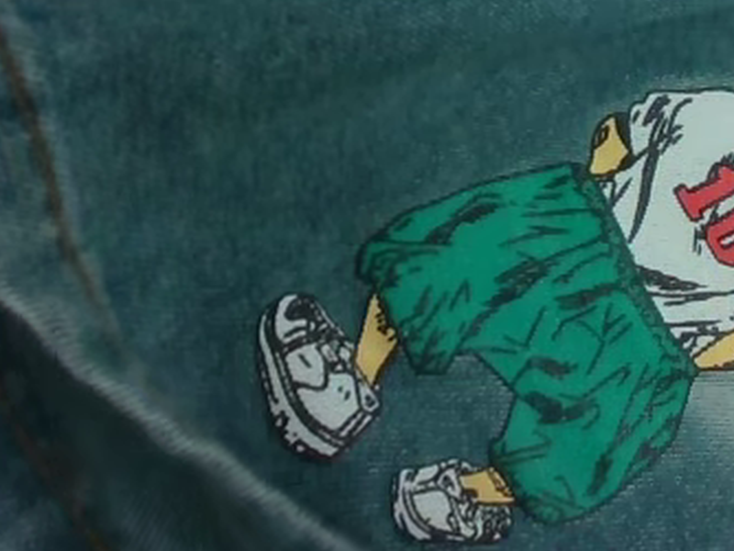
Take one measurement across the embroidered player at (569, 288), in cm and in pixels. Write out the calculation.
Physical span ≈ 5.6 cm
Endpoints: (495, 181), (672, 438)
Apparent span = √((672 − 495)² + (438 − 181)²) = 312 px
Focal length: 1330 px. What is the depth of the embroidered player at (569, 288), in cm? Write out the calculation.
Distance = focal length × physical span / apparent span = 1330 × 5.6 / 312 = 23.9 cm
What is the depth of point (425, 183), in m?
0.231
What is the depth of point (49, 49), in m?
0.180
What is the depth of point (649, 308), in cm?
25.0
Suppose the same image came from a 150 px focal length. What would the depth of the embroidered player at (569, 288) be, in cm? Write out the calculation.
Distance = focal length × physical span / apparent span = 150 × 5.6 / 312 = 2.7 cm
